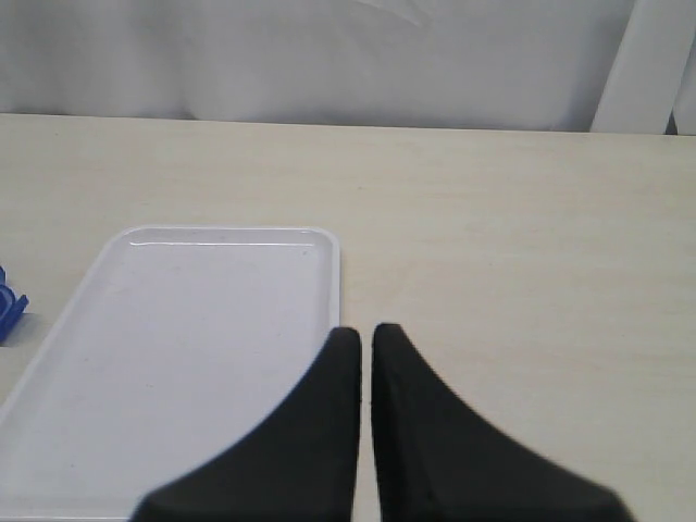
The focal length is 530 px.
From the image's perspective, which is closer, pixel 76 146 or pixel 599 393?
pixel 599 393

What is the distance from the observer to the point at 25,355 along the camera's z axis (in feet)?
1.214

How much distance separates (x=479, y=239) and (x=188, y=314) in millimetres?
261

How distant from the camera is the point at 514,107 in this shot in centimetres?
69.9

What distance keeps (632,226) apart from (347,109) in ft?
1.211

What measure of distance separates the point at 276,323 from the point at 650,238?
0.351 m

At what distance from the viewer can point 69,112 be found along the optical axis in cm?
71.8

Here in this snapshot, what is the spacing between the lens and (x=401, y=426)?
0.245 feet

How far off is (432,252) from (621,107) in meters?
0.381

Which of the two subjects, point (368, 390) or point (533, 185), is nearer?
point (368, 390)

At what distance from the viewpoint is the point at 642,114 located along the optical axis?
676mm

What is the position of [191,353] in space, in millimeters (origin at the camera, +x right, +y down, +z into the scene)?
(-107, 80, 374)

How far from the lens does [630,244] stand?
1.606ft

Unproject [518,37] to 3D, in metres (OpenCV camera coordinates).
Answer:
(0.206, -0.241, 0.649)

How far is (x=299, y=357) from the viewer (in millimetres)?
373

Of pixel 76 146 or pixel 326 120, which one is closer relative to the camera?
pixel 76 146

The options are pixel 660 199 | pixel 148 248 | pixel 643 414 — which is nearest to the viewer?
pixel 643 414

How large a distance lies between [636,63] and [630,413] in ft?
1.540

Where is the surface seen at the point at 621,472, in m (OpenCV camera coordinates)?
(0.156, 0.133, 0.307)

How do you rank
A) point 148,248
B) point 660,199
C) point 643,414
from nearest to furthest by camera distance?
point 643,414 → point 148,248 → point 660,199

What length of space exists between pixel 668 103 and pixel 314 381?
72.1 centimetres

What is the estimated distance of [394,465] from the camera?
0.078 metres

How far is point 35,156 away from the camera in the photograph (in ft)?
1.999
